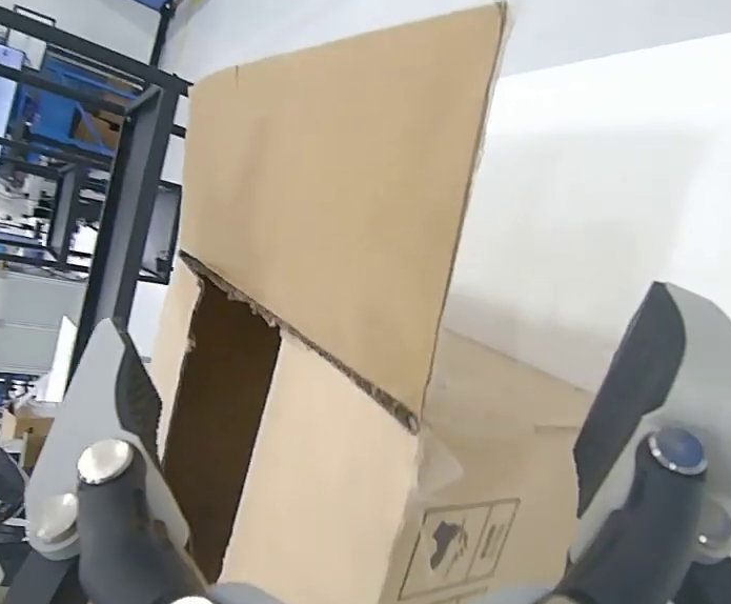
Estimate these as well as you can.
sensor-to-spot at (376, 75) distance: 170 millimetres
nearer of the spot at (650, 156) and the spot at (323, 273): the spot at (323, 273)
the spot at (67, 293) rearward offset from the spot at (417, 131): 3049 millimetres
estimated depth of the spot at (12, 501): 387 millimetres
